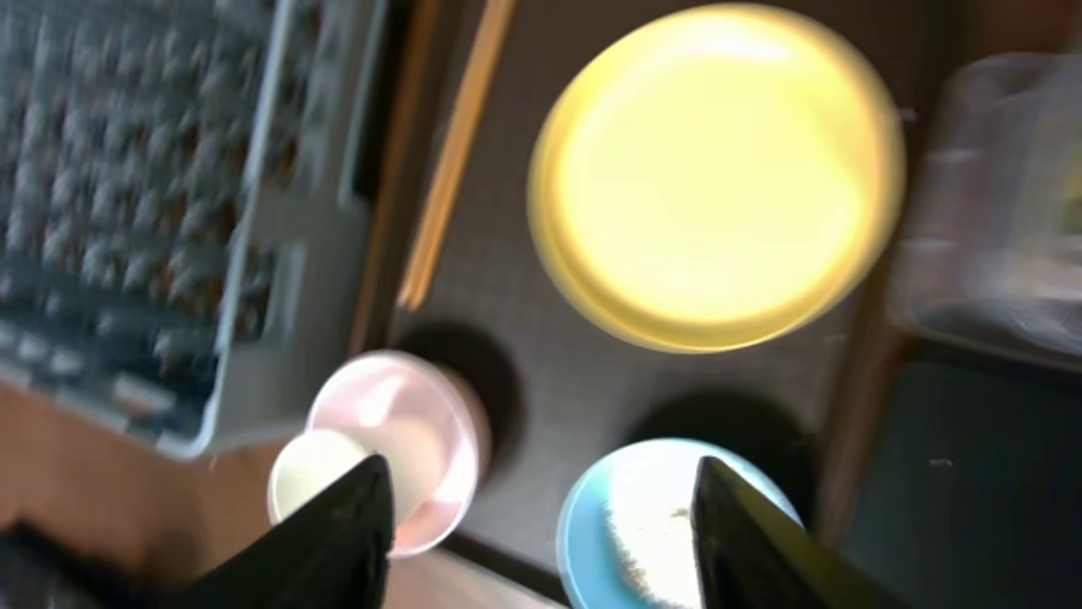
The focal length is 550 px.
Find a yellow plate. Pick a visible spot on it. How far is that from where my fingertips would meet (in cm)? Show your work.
Where the fingertips would meet: at (534, 503), depth ≈ 9.5 cm
Yellow plate: at (715, 168), depth ≈ 30.8 cm
Forward = object depth - fingertip depth = 30.8 - 9.5 = 21.3 cm
Right of the fingertips ≈ 10.2 cm
Down from the fingertips ≈ -11.0 cm
Total distance = √(forward² + right² + down²) = √(21.3² + 10.2² + (-11.0)²) = 26.1 cm
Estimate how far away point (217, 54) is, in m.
0.419
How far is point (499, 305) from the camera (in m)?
0.356
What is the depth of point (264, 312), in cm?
32.8
